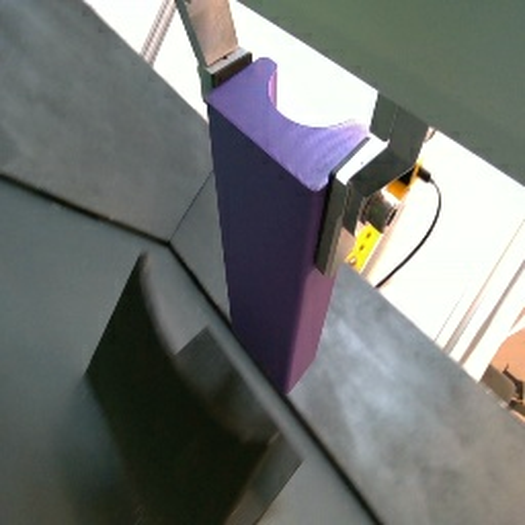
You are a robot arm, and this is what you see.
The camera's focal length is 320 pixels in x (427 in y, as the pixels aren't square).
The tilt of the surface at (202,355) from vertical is 40 degrees.
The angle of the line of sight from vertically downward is 82 degrees.
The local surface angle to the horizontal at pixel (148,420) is 90 degrees.
